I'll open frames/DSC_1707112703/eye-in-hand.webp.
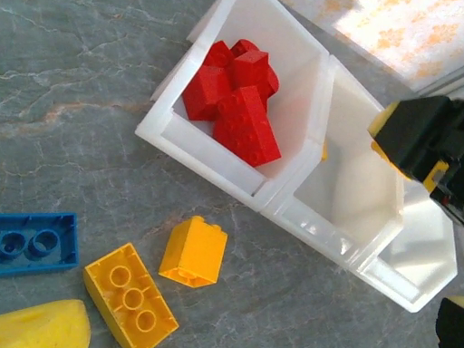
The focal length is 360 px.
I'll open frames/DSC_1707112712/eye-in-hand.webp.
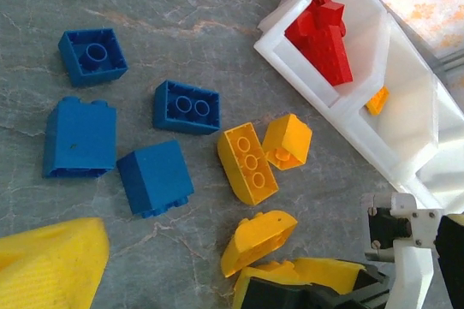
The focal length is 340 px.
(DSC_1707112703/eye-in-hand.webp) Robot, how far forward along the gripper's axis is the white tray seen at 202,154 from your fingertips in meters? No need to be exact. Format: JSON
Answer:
{"value_m": 0.19}
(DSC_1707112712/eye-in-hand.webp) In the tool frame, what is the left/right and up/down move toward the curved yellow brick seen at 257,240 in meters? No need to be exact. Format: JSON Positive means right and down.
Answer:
{"right_m": -0.01, "down_m": 0.12}
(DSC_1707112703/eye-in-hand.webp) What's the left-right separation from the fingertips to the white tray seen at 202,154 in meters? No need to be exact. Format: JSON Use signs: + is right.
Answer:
{"right_m": -0.04}
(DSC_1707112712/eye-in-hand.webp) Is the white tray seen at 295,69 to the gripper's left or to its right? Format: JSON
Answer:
{"value": "right"}
